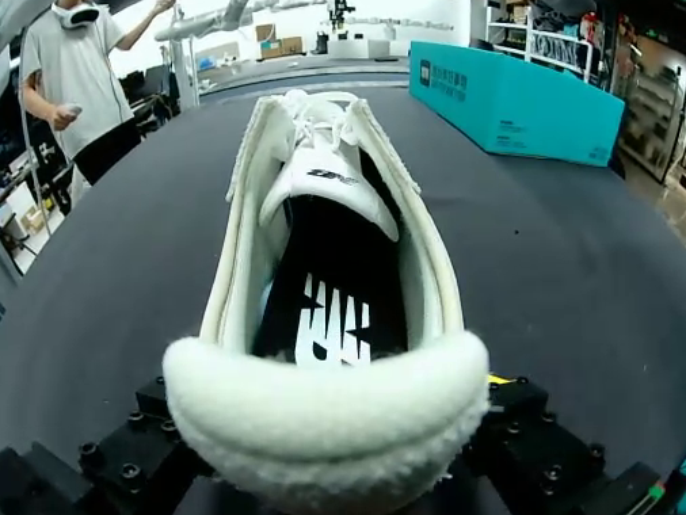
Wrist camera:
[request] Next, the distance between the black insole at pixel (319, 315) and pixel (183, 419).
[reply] I'd say 7.5 cm.
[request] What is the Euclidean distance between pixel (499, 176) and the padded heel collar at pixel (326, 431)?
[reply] My estimate is 32.5 cm.
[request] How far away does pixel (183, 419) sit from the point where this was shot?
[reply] Estimated at 4.3 cm.
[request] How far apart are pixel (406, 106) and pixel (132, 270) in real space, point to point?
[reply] Roughly 52.8 cm.
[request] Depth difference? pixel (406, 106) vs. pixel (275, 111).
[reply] Something like 39.5 cm.
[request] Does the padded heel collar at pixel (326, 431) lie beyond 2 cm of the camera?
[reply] Yep.
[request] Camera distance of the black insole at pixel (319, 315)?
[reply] It's 11.5 cm away.
